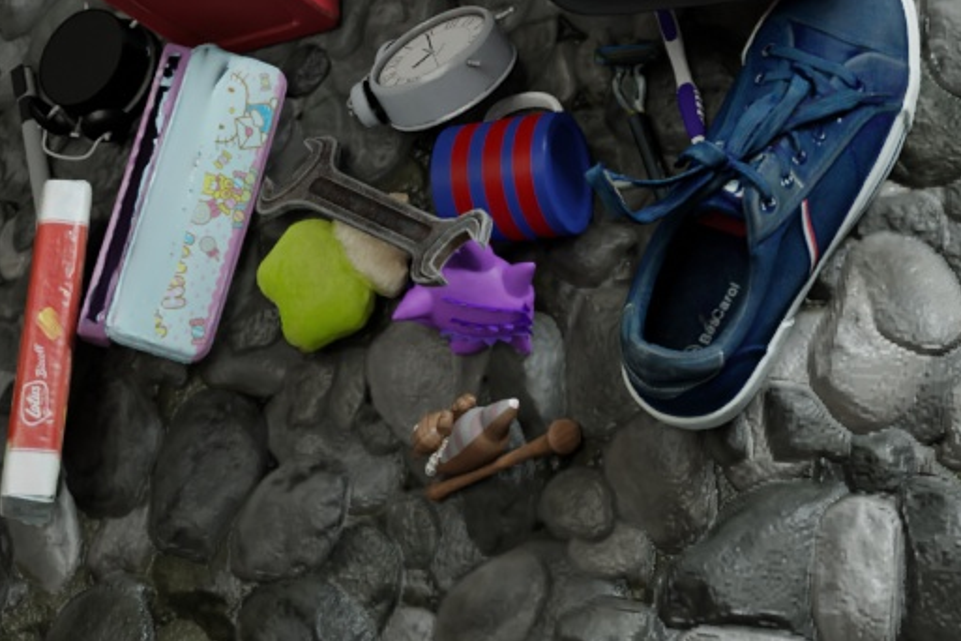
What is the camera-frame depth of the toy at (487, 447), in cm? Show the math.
Opposite edges: (423, 484), (582, 431)
Physical size across the line of sight ≈ 9.8 cm
Apparent size = √((582 - 423)² + (484 - 431)²) = 168 px
Focal length ≈ 1720 px
Depth = focal length · physical size / apparent size = 1720 · 9.8 / 168 = 100.3 cm
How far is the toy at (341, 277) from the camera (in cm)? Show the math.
Opposite edges: (287, 342), (394, 246)
Physical size across the line of sight ≈ 9.2 cm
Apparent size = √((394 - 287)² + (342 - 246)²) = 144 px
Depth = focal length · physical size / apparent size = 1720 · 9.2 / 144 = 109.9 cm
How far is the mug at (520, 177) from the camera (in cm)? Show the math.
Opposite edges: (427, 167), (592, 166)
Physical size across the line of sight ≈ 10.2 cm
Apparent size = √((592 - 427)² + (167 - 166)²) = 165 px
Depth = focal length · physical size / apparent size = 1720 · 10.2 / 165 = 106.3 cm
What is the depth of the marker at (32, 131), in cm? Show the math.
Opposite edges: (12, 68), (38, 219)
Physical size across the line of sight ≈ 11.5 cm
Apparent size = √((38 - 12)² + (219 - 68)²) = 153 px
Depth = focal length · physical size / apparent size = 1720 · 11.5 / 153 = 129.3 cm
